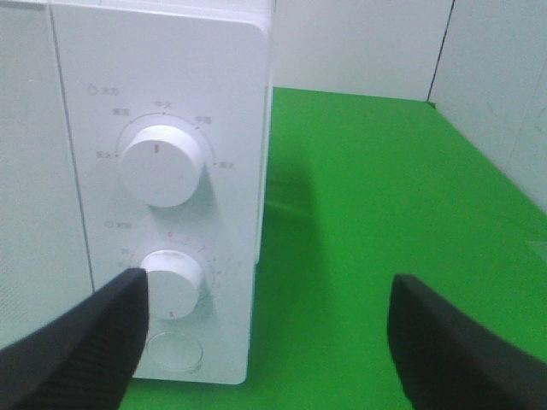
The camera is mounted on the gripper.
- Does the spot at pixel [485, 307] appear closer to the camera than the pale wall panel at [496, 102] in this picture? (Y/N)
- Y
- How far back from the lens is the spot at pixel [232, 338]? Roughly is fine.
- 27 cm
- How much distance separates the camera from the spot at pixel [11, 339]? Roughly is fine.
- 26 cm
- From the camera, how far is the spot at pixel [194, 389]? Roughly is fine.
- 30 cm
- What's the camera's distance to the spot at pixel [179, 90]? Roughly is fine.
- 20 cm
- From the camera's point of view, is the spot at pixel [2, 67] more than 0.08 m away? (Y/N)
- Y
